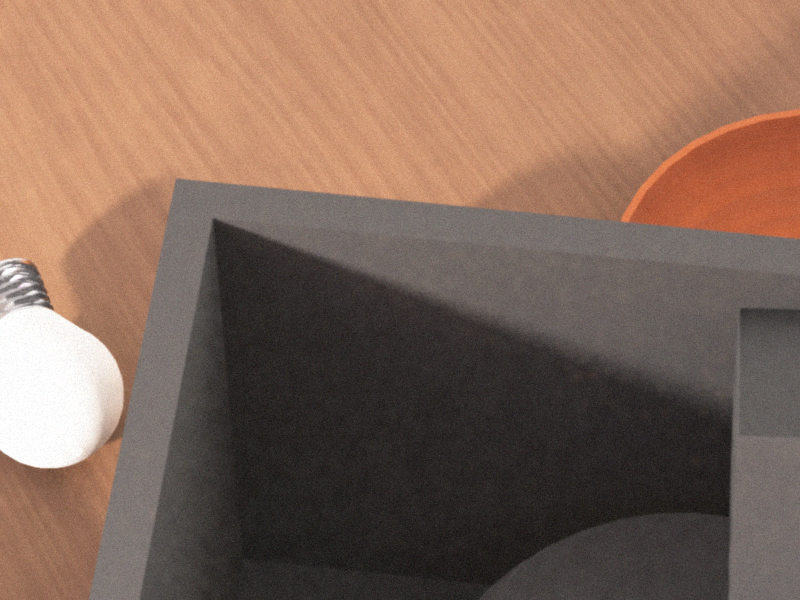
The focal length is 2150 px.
Operator: Range to the bulb seen at x=50, y=377? Report lengths in cm.
Robot: 79.3 centimetres.
Operator: Range to the spot at x=211, y=589? Report lengths in cm.
Robot: 71.7 centimetres.
Operator: Range to the spot at x=233, y=560? Report lengths in cm.
Robot: 77.6 centimetres.
Operator: Range to the spot at x=708, y=577? Report lengths in cm.
Robot: 70.4 centimetres.
Operator: Range to the spot at x=493, y=448? Report lengths in cm.
Robot: 72.2 centimetres.
Operator: Range to the spot at x=55, y=410? Report lengths in cm.
Robot: 79.2 centimetres.
